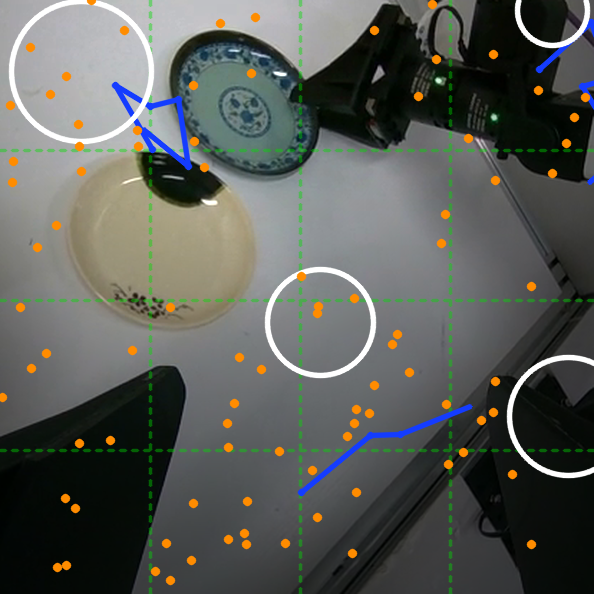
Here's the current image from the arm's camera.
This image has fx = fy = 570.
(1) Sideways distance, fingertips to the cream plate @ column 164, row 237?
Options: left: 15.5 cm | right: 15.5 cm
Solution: left: 15.5 cm
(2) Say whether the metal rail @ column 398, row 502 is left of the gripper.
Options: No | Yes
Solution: No
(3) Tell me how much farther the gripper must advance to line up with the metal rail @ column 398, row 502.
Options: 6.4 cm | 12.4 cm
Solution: 12.4 cm
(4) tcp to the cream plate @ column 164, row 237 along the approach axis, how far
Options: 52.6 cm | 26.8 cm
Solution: 26.8 cm
